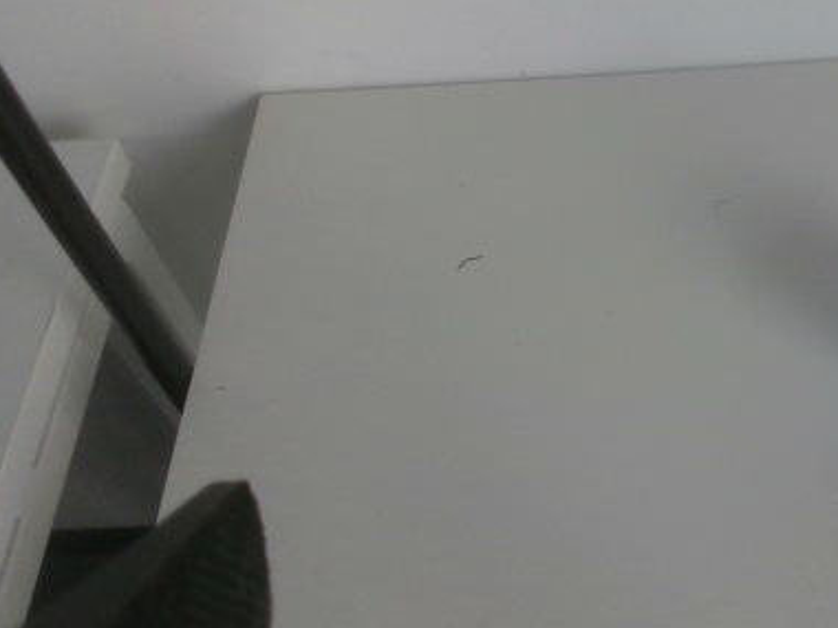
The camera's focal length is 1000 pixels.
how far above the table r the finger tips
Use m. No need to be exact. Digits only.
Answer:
0.32
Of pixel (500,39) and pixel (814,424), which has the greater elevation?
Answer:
pixel (500,39)
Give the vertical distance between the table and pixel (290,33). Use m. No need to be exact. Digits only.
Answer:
0.05
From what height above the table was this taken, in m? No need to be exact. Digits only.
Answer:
0.43
